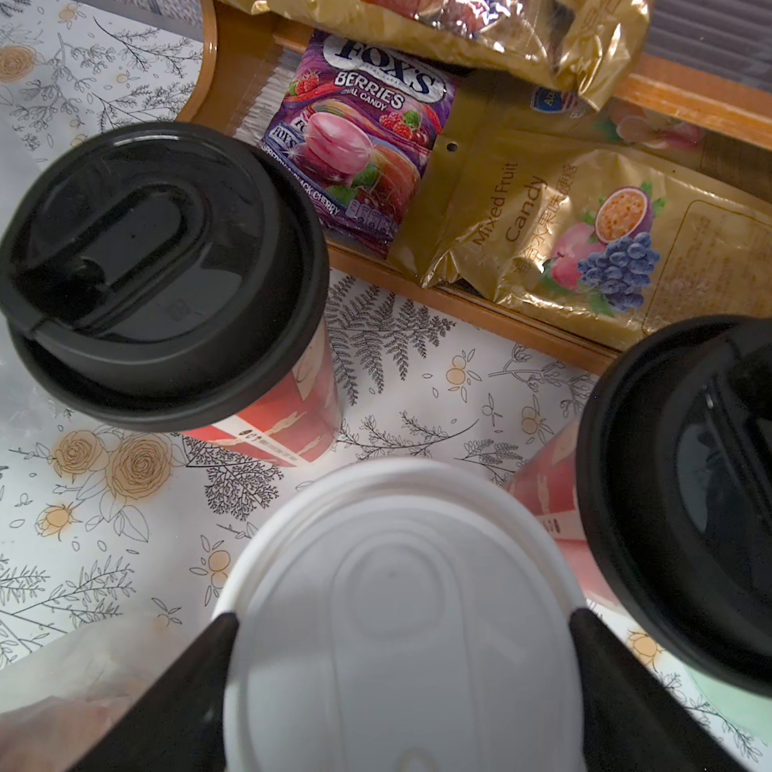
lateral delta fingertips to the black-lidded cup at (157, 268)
From here, 62 millimeters left.

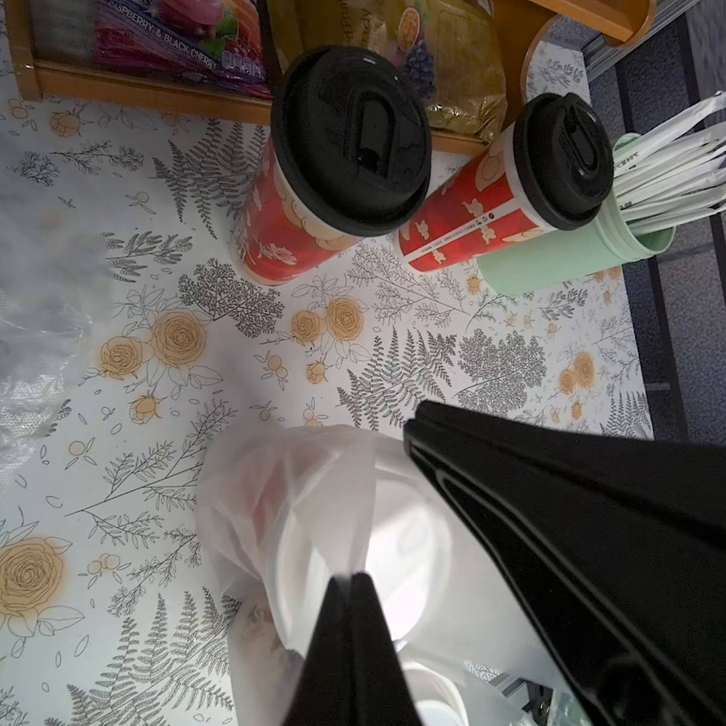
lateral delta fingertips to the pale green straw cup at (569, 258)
From here, 218 millimeters right.

